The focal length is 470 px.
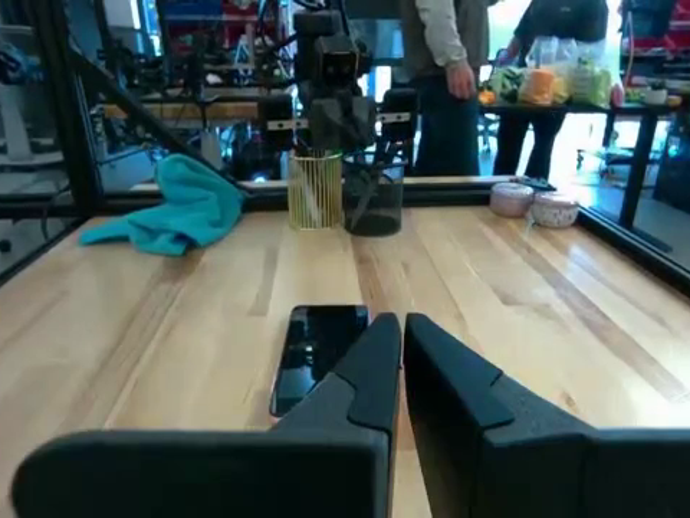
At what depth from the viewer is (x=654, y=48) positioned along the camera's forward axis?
10.455 ft

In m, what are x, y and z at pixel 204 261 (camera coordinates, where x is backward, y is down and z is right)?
(-0.578, 0.003, -0.170)

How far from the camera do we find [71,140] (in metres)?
0.69

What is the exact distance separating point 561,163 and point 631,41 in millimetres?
1336

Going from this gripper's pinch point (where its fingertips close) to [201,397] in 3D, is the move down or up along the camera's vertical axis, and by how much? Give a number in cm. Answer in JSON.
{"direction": "down", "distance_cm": 8.3}

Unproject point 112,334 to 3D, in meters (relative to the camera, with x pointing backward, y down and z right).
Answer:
(-0.432, 0.068, -0.210)

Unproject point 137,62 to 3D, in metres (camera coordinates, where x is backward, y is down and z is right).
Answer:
(-2.697, -1.115, -1.176)

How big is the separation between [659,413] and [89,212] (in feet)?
2.52

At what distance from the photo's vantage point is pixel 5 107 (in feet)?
9.01

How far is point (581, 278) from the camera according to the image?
0.52 metres

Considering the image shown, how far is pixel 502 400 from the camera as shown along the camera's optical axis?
0.213 feet

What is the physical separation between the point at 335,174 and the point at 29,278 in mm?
386

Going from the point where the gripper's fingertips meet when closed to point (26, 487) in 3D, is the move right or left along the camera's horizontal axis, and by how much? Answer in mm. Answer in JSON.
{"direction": "left", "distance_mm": 40}

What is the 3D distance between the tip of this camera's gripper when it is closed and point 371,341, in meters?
0.02

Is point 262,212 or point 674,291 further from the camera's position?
point 262,212

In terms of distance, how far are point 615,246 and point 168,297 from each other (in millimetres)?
551

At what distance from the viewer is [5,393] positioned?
358 millimetres

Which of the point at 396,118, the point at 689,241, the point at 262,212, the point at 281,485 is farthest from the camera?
the point at 689,241

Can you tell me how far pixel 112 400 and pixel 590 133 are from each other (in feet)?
15.23

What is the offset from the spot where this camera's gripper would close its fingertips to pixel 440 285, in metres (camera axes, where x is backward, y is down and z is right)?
(-0.397, 0.010, 0.089)

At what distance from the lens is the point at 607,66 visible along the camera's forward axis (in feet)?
7.60

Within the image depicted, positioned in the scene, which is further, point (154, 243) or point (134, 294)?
point (154, 243)

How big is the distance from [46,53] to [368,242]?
497 millimetres

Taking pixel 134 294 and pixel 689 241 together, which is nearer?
pixel 134 294

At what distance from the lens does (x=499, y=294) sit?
48.5 centimetres

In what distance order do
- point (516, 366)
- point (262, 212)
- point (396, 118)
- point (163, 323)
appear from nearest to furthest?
point (516, 366) < point (163, 323) < point (396, 118) < point (262, 212)

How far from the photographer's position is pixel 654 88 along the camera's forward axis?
255.5 centimetres
